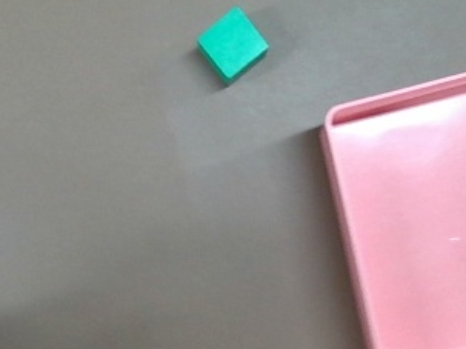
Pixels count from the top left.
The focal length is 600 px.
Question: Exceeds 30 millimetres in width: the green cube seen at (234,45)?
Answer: Yes.

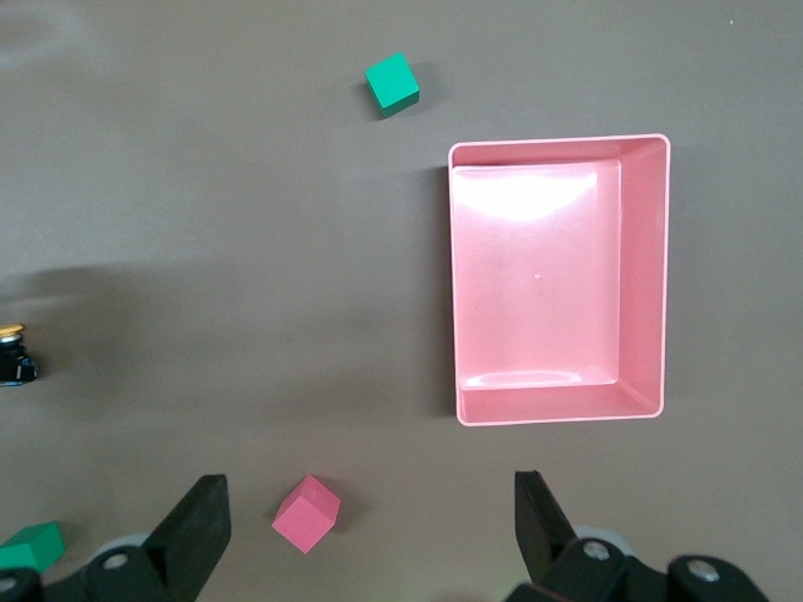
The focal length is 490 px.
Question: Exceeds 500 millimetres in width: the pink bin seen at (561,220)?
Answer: No.

